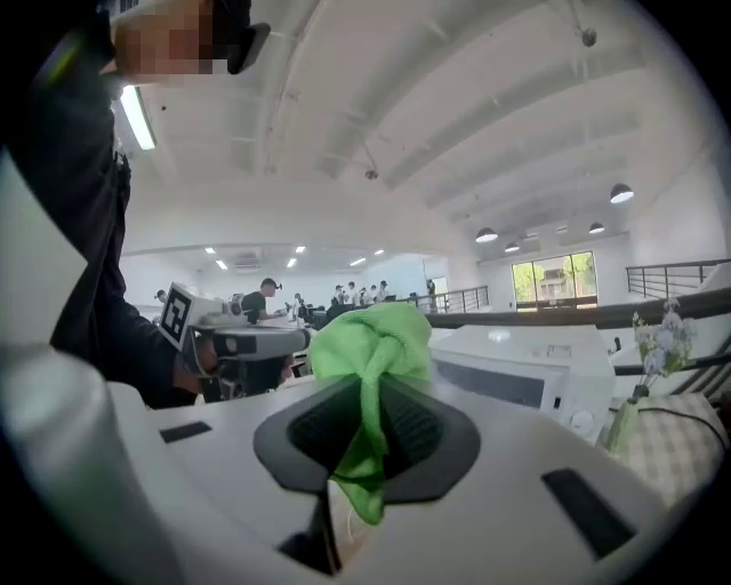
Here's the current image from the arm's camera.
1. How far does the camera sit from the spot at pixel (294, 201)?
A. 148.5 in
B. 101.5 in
B
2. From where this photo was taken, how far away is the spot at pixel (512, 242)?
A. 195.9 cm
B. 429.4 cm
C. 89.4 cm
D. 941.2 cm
B
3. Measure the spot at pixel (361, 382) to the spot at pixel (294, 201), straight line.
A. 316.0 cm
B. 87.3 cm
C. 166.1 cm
A
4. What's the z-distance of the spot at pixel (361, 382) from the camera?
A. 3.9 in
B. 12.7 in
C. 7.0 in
A
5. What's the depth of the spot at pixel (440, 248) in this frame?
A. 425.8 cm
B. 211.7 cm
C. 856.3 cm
A
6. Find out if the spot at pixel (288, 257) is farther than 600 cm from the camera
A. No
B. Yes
A
